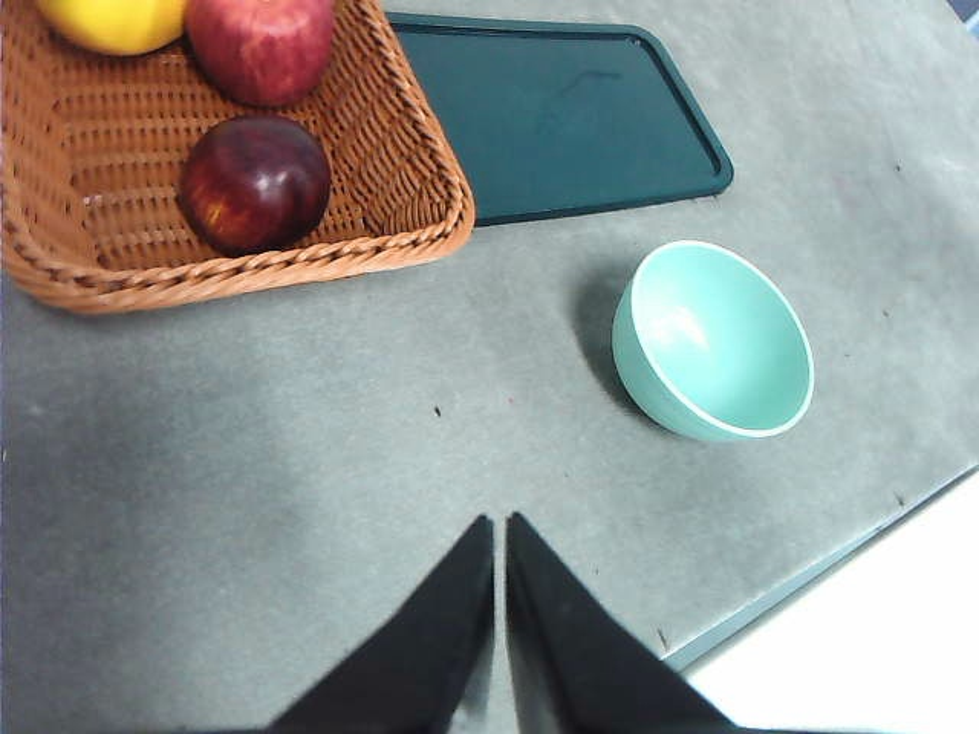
**The plum sits toward which compass direction, east or west, if this photo was taken with the camera level and looking south?
A. west
B. east**
B.

**If only the left half of the picture were kept, would the apple be cropped out?
A. no
B. yes**
A.

